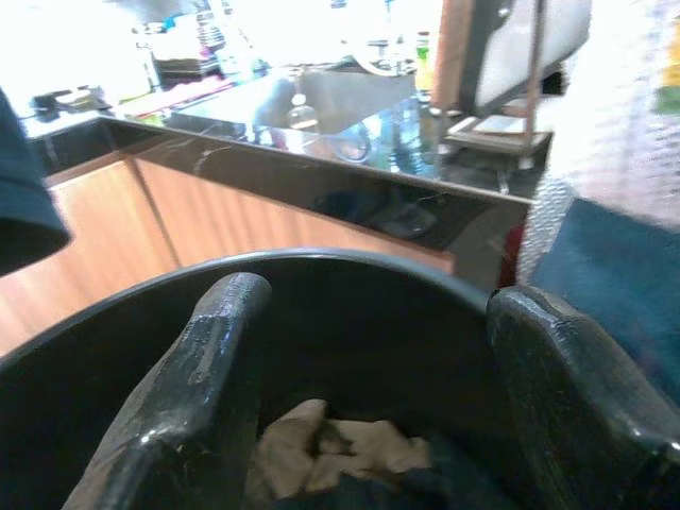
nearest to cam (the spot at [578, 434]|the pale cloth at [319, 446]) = spot at [578, 434]
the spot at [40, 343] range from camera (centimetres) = 24.9
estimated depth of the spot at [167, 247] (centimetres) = 119.9
